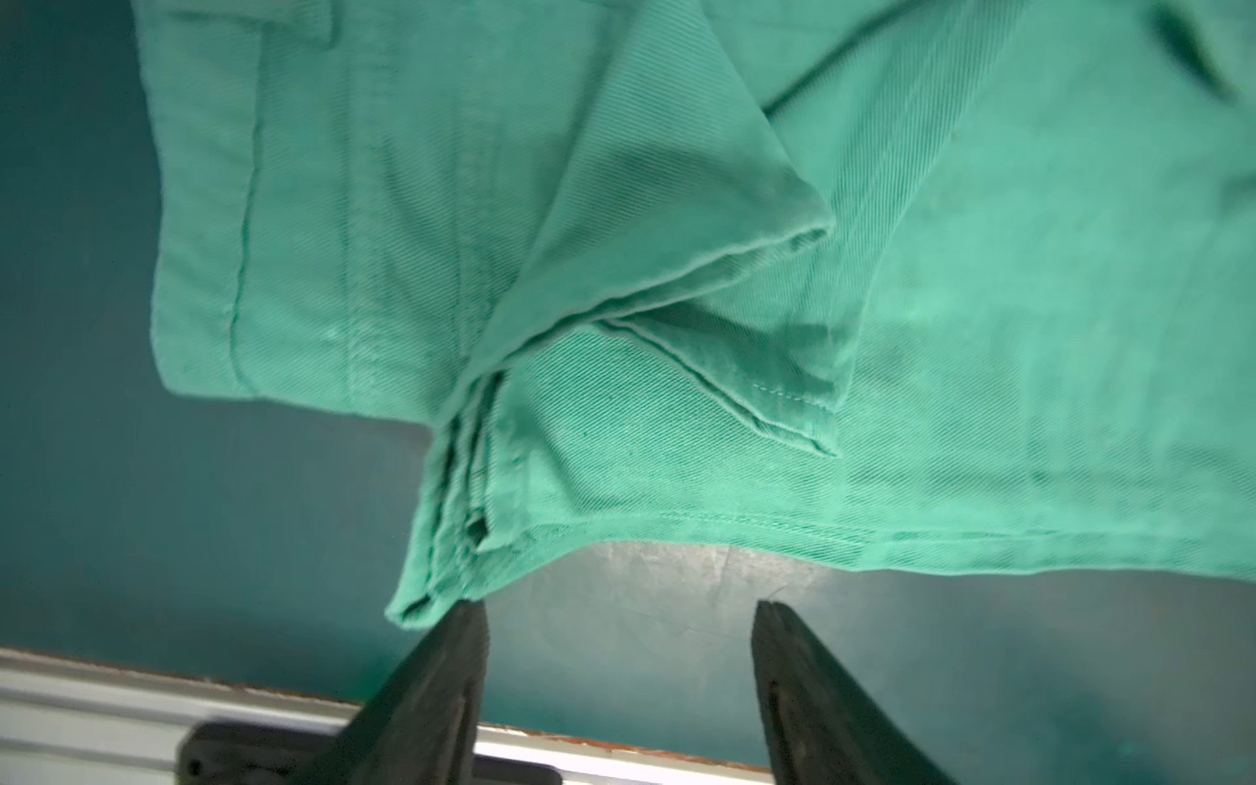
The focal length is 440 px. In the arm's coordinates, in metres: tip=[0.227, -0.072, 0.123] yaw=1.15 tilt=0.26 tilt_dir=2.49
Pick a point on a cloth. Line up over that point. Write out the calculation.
Cloth: at (808, 279)
Spot straight below the gripper: (612, 472)
Offset right in the picture: about 0.078 m
Offset up in the picture: about 0.070 m
Picture right, in the arm's axes = (cos(yaw), sin(yaw)) = (cos(1.15), sin(1.15)) = (0.408, 0.913)
Picture up, in the arm's axes = (-sin(yaw), cos(yaw)) = (-0.913, 0.408)
Move = offset right * picture right + offset up * picture up = 0.078 * (0.408, 0.913) + 0.070 * (-0.913, 0.408) = (-0.032, 0.100) m
Goal = tip + move = (0.227, -0.072) + (-0.032, 0.100) = (0.195, 0.028) m
Length of the move = sqrt((-0.032)^2 + 0.100^2) = 0.105 m
Lined up before moving (within 0.02 m)? 0.105 >= 0.02, so no
